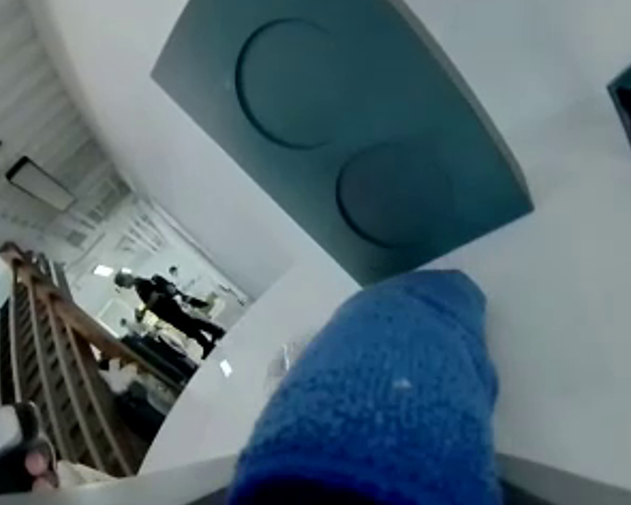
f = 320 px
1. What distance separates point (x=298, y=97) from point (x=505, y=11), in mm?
~197mm
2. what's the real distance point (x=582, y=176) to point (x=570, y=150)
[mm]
~42mm
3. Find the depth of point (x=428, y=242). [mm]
~217mm
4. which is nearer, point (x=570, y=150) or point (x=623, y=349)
point (x=623, y=349)
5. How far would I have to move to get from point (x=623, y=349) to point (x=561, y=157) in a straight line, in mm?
~167mm
